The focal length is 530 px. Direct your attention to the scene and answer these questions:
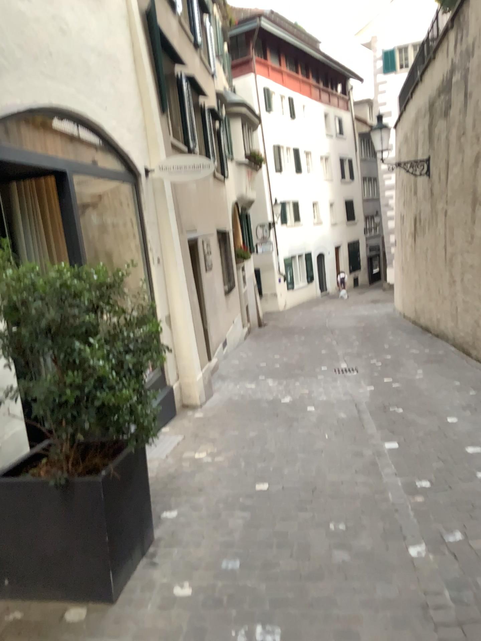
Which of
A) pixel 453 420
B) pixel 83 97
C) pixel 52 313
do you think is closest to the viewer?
pixel 52 313

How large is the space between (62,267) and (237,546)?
176 centimetres

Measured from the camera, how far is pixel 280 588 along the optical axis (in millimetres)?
2518

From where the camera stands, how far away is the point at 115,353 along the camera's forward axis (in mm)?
2553

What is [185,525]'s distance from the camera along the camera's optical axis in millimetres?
3207

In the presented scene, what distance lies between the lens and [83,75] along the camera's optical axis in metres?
4.30

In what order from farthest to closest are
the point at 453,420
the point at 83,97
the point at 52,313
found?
the point at 453,420, the point at 83,97, the point at 52,313

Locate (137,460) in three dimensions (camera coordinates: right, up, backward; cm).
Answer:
(-55, -76, -283)

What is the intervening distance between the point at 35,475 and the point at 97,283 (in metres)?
0.97

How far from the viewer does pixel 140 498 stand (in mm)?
2857

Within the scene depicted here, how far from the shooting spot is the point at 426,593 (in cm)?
241

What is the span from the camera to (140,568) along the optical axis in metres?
2.76

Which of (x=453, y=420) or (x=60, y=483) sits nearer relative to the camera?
(x=60, y=483)

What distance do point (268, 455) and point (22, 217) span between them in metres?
2.82

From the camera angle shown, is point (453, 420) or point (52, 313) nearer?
point (52, 313)

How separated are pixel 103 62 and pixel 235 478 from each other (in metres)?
3.80

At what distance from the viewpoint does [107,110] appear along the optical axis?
477 centimetres

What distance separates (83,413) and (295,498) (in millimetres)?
1696

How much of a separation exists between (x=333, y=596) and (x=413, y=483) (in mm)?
1408

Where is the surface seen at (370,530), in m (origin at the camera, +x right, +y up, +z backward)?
(0.73, -1.20, -3.02)

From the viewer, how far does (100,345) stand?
8.14 feet

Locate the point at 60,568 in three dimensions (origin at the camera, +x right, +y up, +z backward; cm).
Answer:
(-86, -118, -252)
